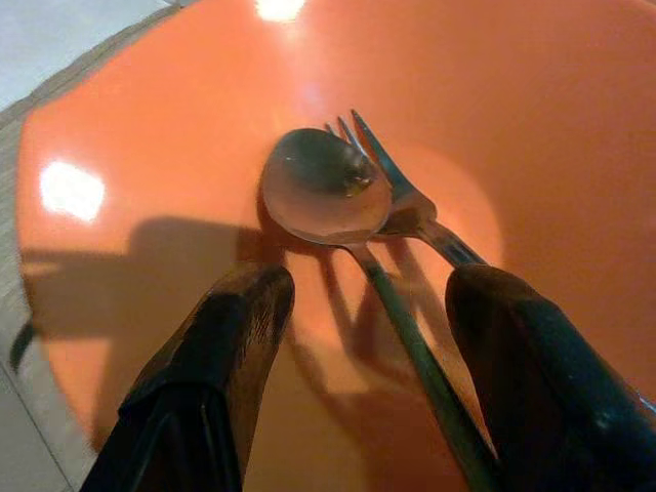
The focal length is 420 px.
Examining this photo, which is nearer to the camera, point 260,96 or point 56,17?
point 260,96

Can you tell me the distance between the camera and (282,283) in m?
0.10

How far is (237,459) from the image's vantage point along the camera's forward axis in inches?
2.62

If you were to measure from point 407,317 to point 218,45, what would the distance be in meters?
0.12

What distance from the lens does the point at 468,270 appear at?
0.317 ft

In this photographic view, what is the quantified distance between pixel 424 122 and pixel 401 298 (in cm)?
7.2

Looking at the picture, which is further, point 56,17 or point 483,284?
point 56,17

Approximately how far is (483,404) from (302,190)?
9.5 centimetres

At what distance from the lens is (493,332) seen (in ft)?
0.26

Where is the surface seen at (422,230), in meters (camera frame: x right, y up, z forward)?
(0.031, 0.005, 0.145)

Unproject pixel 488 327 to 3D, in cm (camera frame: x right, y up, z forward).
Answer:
(3.1, -1.6, 8.2)

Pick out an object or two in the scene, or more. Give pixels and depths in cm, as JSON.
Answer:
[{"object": "metal spoon", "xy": [326, 195], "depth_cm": 15.1}, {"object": "metal fork", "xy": [395, 183], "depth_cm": 15.3}]

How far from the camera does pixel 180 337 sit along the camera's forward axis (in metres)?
0.07

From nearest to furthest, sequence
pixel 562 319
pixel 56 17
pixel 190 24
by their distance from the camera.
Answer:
pixel 562 319 → pixel 190 24 → pixel 56 17

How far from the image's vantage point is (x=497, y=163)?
150 millimetres

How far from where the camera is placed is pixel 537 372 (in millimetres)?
63

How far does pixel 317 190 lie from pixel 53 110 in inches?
3.34

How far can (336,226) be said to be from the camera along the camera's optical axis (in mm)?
144
